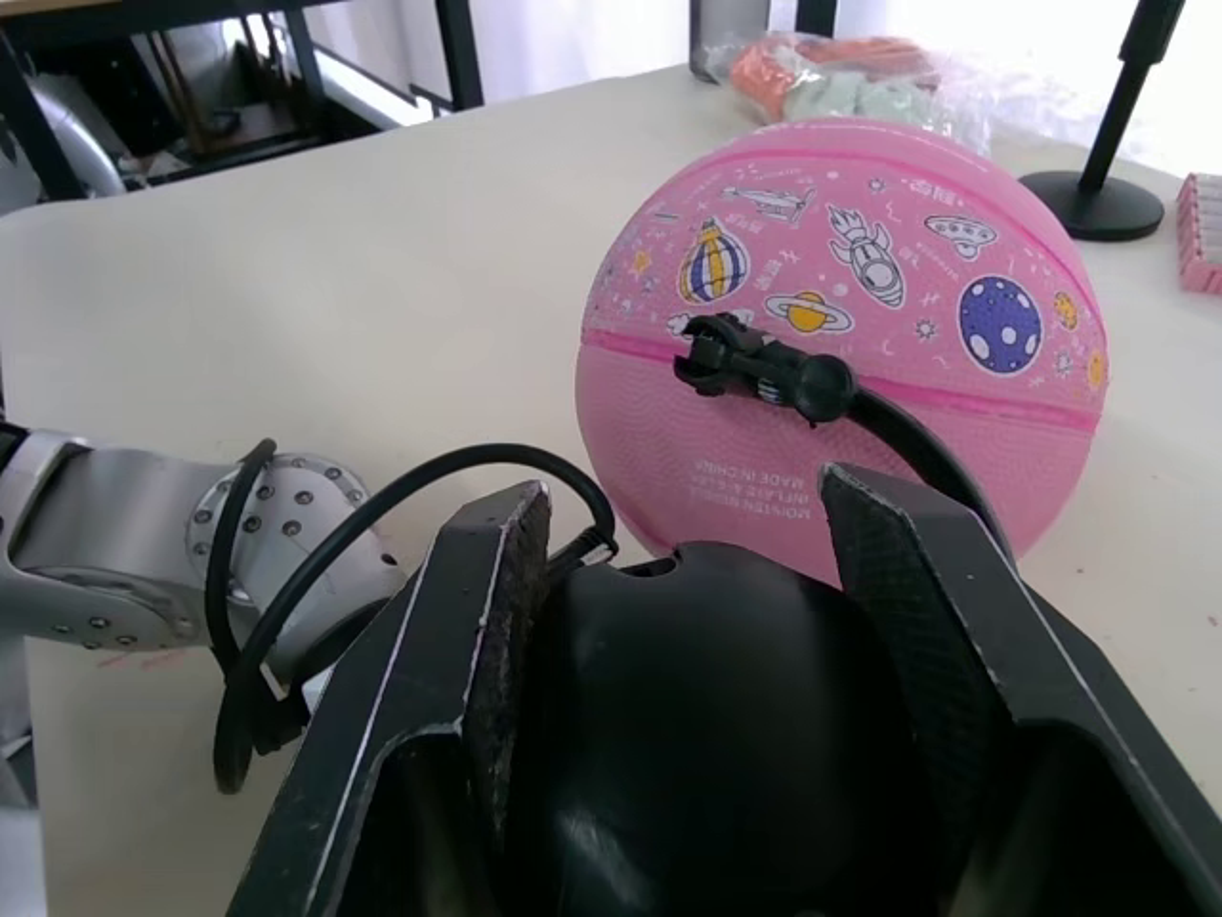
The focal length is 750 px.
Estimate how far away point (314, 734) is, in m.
0.058
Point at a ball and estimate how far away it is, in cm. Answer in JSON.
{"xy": [867, 243], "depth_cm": 20.1}
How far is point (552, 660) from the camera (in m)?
0.075
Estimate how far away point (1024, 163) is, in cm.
58.7
